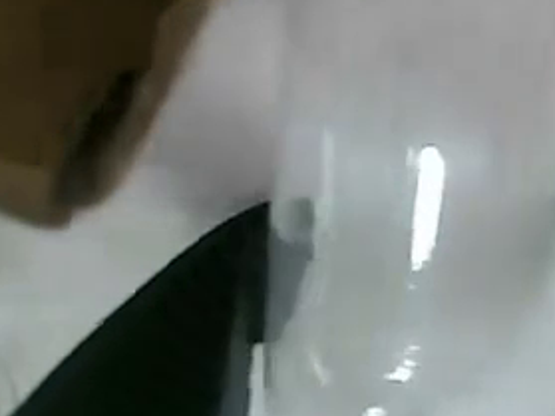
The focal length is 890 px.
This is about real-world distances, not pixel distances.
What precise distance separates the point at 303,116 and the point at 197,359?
40 mm

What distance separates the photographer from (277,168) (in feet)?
0.431

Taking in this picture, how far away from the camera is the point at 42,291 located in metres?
0.138

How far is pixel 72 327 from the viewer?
5.62 inches

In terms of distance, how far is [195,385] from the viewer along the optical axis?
0.334 feet

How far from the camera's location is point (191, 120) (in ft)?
0.422

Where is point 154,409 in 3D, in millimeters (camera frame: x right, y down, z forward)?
(-12, 21, 98)

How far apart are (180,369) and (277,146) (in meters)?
0.039

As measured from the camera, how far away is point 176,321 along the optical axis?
11.1 cm

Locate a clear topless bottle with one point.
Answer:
(438,52)

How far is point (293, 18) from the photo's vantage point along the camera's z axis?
0.123 metres

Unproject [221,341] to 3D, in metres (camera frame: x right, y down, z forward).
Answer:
(-0.006, 0.015, 0.108)

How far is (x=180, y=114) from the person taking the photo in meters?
0.128
